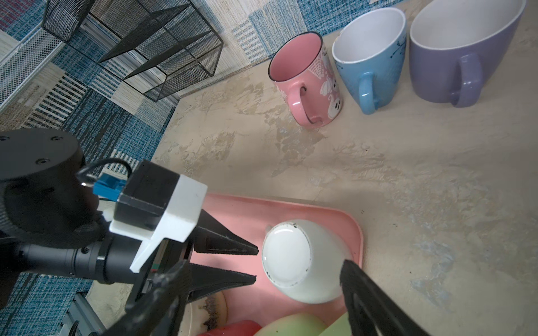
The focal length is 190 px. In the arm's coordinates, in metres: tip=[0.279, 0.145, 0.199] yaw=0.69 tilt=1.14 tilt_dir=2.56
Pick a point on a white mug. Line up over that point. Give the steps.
White mug: pixel (305, 253)
Where the gripper would land: (328, 284)
Gap right in the picture: about -0.008 m
Gap up in the picture: about 0.021 m
Picture right, in the arm's axes = (cos(yaw), sin(yaw)) = (cos(0.69), sin(0.69)) = (0.771, 0.637)
Picture up, in the arm's axes = (-sin(yaw), cos(yaw)) = (-0.637, 0.771)
Move = gap right * picture right + gap up * picture up = -0.008 * (0.771, 0.637) + 0.021 * (-0.637, 0.771) = (-0.020, 0.011) m
Target = tip + move = (0.279, 0.145) + (-0.020, 0.011) = (0.259, 0.156) m
Length of the move = sqrt((-0.020)^2 + 0.011^2) = 0.023 m
Already lined up (within 0.02 m)? 0.023 >= 0.02, so no
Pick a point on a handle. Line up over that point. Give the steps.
Handle: pixel (464, 98)
Where the gripper would land: (328, 284)
Gap right in the picture: about 0.163 m
Gap up in the picture: about 0.148 m
Picture right, in the arm's axes = (cos(yaw), sin(yaw)) = (cos(0.69), sin(0.69)) = (0.771, 0.637)
Picture up, in the arm's axes = (-sin(yaw), cos(yaw)) = (-0.637, 0.771)
Move = gap right * picture right + gap up * picture up = 0.163 * (0.771, 0.637) + 0.148 * (-0.637, 0.771) = (0.031, 0.218) m
Target = tip + move = (0.279, 0.145) + (0.031, 0.218) = (0.310, 0.363) m
Length of the move = sqrt(0.031^2 + 0.218^2) = 0.220 m
Already lined up (within 0.02 m)? 0.220 >= 0.02, so no
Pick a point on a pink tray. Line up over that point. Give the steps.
Pink tray: pixel (256, 302)
Where the gripper would land: (328, 284)
Gap right in the picture: about -0.131 m
Gap up in the picture: about -0.013 m
Picture right, in the arm's axes = (cos(yaw), sin(yaw)) = (cos(0.69), sin(0.69)) = (0.771, 0.637)
Picture up, in the arm's axes = (-sin(yaw), cos(yaw)) = (-0.637, 0.771)
Move = gap right * picture right + gap up * picture up = -0.131 * (0.771, 0.637) + (-0.013) * (-0.637, 0.771) = (-0.093, -0.093) m
Target = tip + move = (0.279, 0.145) + (-0.093, -0.093) = (0.186, 0.052) m
Length of the move = sqrt((-0.093)^2 + (-0.093)^2) = 0.132 m
Already lined up (within 0.02 m)? 0.132 >= 0.02, so no
